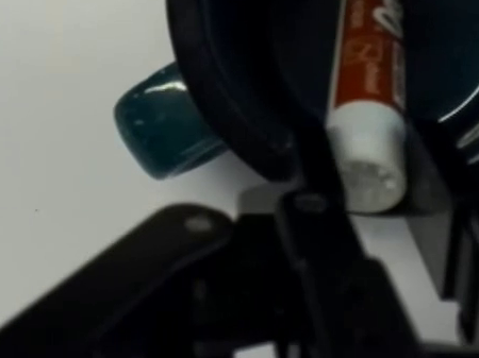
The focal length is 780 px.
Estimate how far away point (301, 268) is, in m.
0.10
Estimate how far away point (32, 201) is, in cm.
29.5
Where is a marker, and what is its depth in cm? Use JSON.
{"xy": [365, 120], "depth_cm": 16.8}
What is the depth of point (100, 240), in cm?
28.9
